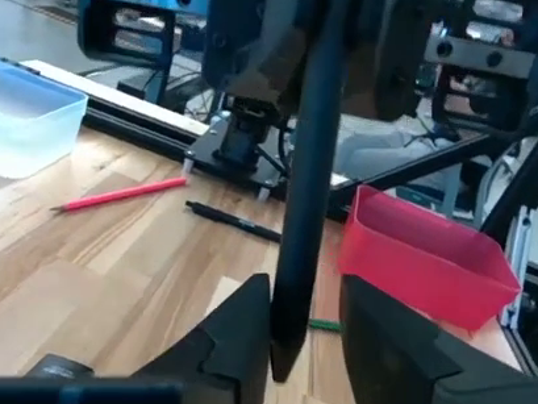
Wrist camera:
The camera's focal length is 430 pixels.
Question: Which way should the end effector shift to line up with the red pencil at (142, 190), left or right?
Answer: left

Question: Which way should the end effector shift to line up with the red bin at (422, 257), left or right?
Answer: right

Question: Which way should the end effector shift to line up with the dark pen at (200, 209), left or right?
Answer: left

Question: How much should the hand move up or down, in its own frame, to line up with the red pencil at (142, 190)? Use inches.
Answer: down 2.9 in

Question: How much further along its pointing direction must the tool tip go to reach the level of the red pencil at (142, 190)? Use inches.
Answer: 14.3 in

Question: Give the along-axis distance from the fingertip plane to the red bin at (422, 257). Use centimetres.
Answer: 30.0 cm

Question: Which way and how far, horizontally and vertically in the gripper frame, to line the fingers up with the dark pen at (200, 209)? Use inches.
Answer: left 3.6 in / down 3.8 in

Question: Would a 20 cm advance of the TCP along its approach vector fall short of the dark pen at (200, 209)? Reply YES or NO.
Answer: YES

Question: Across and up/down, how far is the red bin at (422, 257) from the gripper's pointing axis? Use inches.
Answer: right 5.6 in / down 5.0 in

